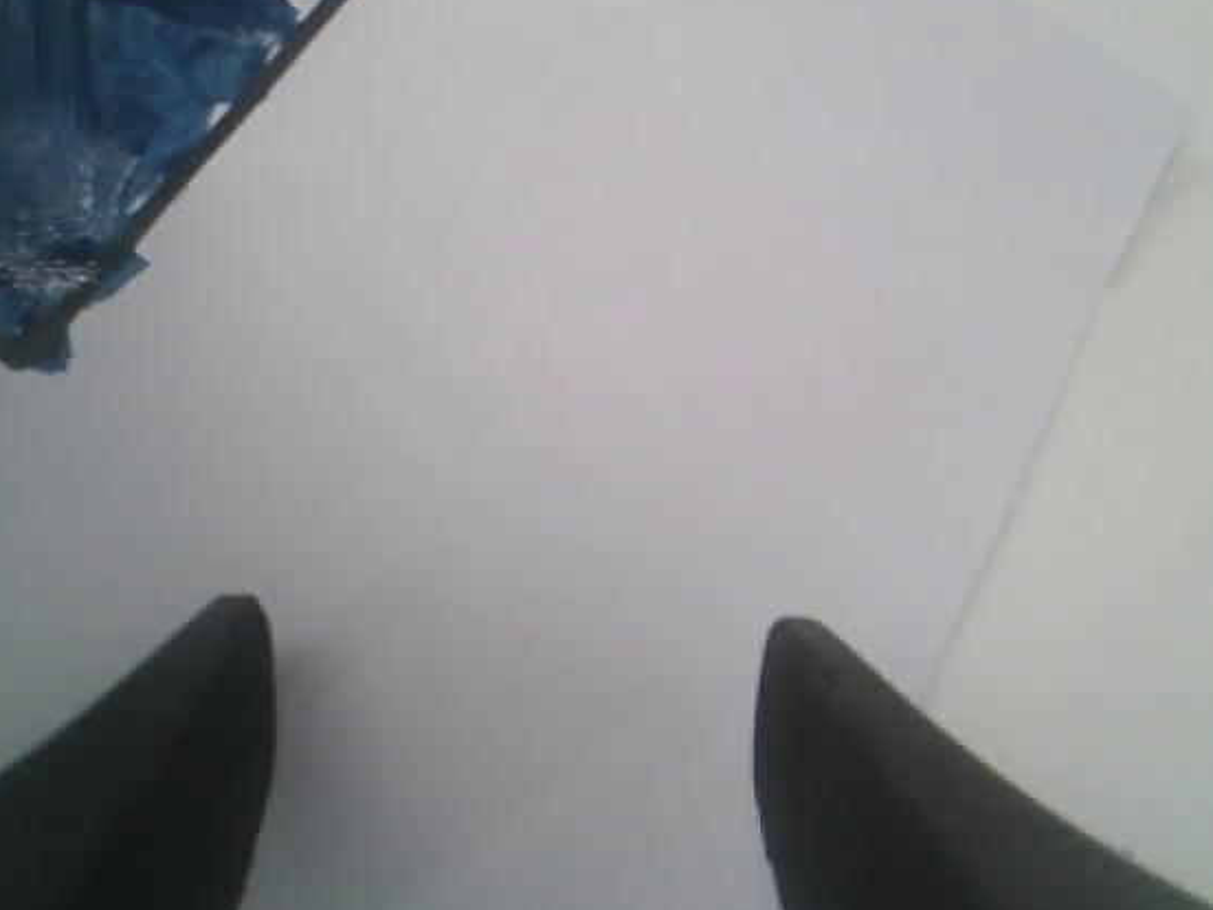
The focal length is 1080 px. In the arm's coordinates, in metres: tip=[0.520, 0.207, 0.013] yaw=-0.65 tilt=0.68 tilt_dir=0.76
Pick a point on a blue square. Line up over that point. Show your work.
Blue square: at (16, 126)
Spot straight below the gripper: (518, 742)
Offset right in the picture ≈ -0.069 m
Offset up in the picture ≈ 0.079 m
Picture right, in the arm's axes = (cos(yaw), sin(yaw)) = (cos(-0.65), sin(-0.65)) = (0.796, -0.605)
Picture up, in the arm's axes = (-sin(yaw), cos(yaw)) = (0.605, 0.796)
Move = offset right × picture right + offset up × picture up = -0.069 × (0.796, -0.605) + 0.079 × (0.605, 0.796) = (-0.007, 0.105) m
Target = tip + move = (0.520, 0.207) + (-0.007, 0.105) = (0.513, 0.312) m
Distance to move = √((-0.007)² + 0.105²) = 0.105 m
Lined up before the move (within 0.02 m)? 0.105 ≥ 0.02, so no
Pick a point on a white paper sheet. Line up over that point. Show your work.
White paper sheet: at (717, 302)
Spot straight below the gripper: (518, 742)
Offset right in the picture ≈ 0.028 m
Offset up in the picture ≈ 0.062 m
Picture right, in the arm's axes = (cos(yaw), sin(yaw)) = (cos(-0.65), sin(-0.65)) = (0.796, -0.605)
Picture up, in the arm's axes = (-sin(yaw), cos(yaw)) = (0.605, 0.796)
Move = offset right × picture right + offset up × picture up = 0.028 × (0.796, -0.605) + 0.062 × (0.605, 0.796) = (0.060, 0.032) m
Target = tip + move = (0.520, 0.207) + (0.060, 0.032) = (0.580, 0.239) m
Distance to move = √(0.060² + 0.032²) = 0.068 m
Lined up before the move (within 0.02 m)? 0.068 ≥ 0.02, so no
